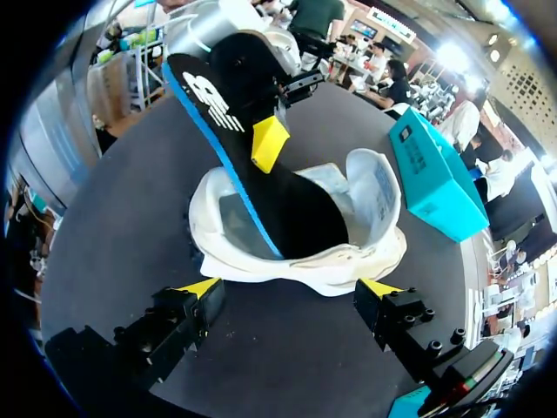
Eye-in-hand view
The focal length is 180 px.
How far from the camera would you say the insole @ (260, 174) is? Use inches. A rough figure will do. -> 5
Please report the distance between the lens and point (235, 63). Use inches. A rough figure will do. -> 5
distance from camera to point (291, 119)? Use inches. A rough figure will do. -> 15
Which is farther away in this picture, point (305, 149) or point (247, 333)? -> point (305, 149)
